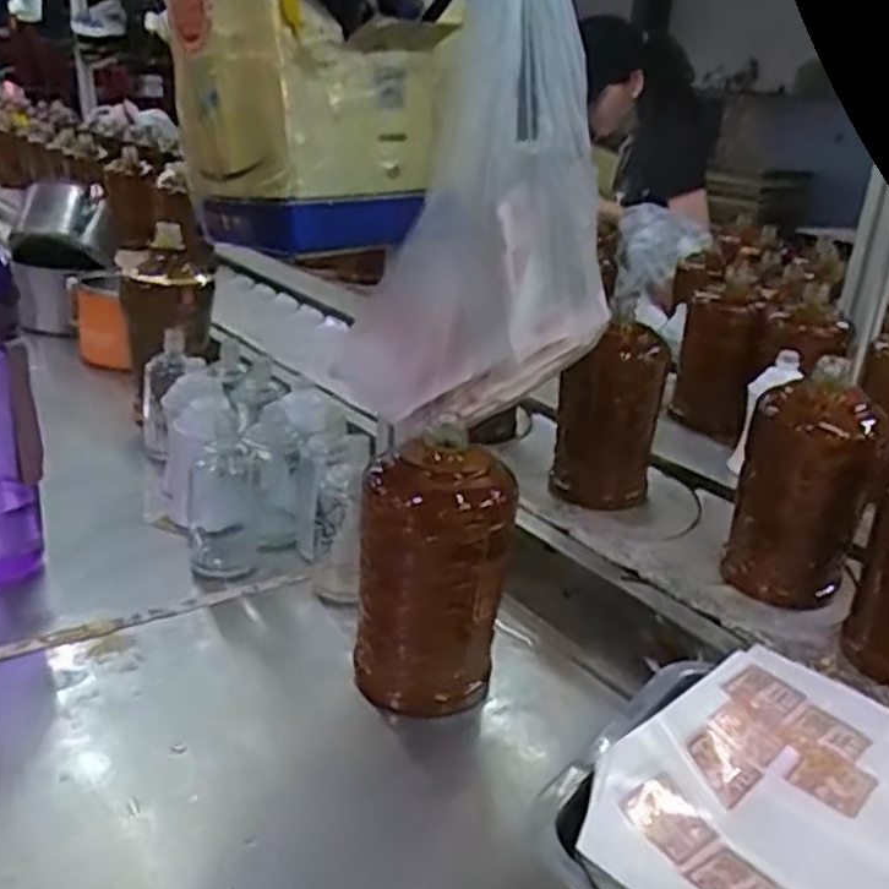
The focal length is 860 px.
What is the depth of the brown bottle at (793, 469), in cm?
64.5
